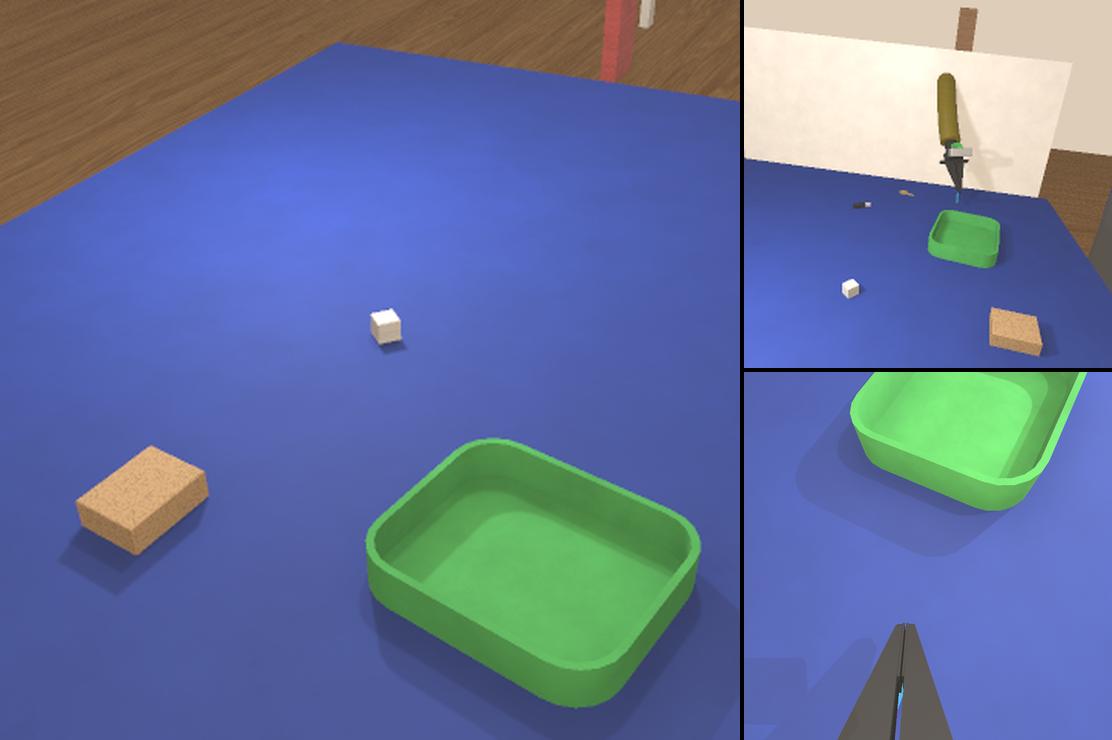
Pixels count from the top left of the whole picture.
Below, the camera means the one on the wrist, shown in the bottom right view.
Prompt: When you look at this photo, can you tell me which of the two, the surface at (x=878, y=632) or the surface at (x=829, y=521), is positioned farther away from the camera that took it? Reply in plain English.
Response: The surface at (x=829, y=521), I'd say.

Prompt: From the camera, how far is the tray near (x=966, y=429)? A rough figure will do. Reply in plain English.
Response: It's roughly 0.20 meters from the lens.

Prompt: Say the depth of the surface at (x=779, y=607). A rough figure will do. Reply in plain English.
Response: That's 0.16 meters.

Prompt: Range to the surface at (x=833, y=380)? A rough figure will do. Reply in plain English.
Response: Somewhere near 0.23 meters.

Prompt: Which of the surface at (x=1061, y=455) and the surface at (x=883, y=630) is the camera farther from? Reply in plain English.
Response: The farther one is the surface at (x=1061, y=455).

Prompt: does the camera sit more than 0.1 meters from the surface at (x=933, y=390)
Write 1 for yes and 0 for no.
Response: 1

